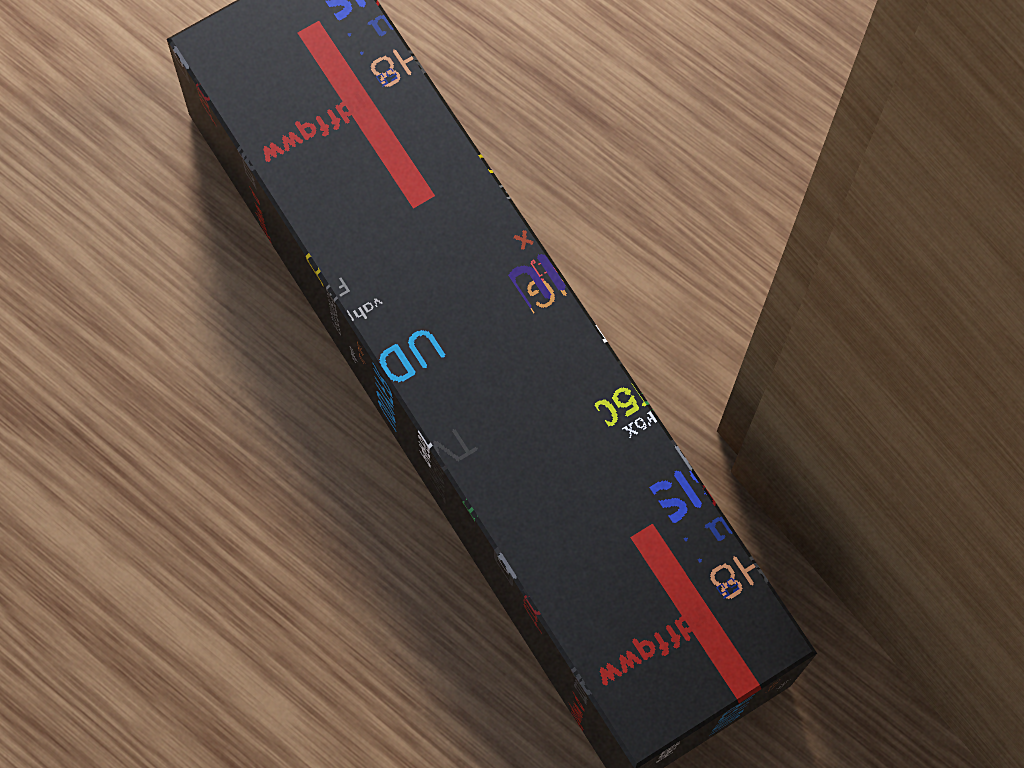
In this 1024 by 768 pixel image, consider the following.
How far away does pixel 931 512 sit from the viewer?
1.297 ft

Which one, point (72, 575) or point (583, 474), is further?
point (72, 575)

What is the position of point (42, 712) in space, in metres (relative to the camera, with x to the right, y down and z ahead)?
(-0.097, 0.068, 0.472)

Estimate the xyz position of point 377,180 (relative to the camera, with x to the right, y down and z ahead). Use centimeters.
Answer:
(-2.7, -4.1, 46.3)

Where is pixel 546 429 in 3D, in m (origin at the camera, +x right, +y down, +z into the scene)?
(0.007, 0.009, 0.449)

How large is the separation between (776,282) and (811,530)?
0.277 ft

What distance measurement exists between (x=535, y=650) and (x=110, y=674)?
0.089 meters

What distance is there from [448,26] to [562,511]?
0.132 m

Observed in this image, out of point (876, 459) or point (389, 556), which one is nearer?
point (876, 459)

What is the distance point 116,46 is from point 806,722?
0.703ft

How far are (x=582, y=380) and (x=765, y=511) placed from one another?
6.0 cm

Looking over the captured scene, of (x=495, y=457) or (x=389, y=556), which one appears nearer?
(x=495, y=457)

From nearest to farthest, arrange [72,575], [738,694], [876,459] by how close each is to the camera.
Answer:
[876,459]
[738,694]
[72,575]

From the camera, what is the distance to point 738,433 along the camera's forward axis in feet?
1.569

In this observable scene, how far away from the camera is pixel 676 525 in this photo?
0.443 meters

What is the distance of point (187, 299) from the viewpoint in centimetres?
49.8

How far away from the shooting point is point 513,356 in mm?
453

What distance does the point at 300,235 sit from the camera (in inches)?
18.09

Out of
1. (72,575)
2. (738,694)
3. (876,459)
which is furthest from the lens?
(72,575)

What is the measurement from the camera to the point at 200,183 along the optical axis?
19.93 inches

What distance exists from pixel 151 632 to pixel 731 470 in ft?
0.418

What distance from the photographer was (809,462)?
43.6 cm

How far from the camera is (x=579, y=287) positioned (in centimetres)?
50.0
